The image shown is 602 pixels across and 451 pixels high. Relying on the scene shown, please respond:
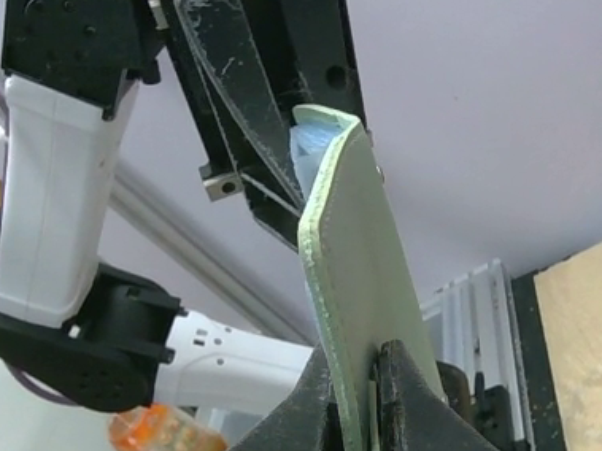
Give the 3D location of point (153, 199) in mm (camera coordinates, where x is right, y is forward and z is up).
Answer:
(-177, 785, 30)

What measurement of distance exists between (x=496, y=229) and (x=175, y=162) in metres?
0.389

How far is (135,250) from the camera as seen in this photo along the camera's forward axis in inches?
31.90

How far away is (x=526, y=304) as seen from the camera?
697mm

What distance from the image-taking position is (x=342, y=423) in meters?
0.096

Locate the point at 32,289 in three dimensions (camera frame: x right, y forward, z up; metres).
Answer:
(-0.176, 0.427, -0.043)

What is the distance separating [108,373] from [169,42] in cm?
27.7

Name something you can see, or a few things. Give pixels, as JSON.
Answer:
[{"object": "card holder", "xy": [355, 259]}]

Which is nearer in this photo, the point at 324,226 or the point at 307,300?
the point at 324,226

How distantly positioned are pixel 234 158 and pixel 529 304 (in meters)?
0.525

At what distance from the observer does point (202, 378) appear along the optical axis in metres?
0.473

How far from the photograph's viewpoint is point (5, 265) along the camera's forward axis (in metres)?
0.417

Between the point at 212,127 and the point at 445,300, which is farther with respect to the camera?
the point at 445,300

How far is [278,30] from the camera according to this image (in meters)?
0.242

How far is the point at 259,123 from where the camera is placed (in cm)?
23.6

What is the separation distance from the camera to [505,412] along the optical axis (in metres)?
0.598

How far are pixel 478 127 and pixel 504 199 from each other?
99 millimetres

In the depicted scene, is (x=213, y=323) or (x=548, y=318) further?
(x=548, y=318)
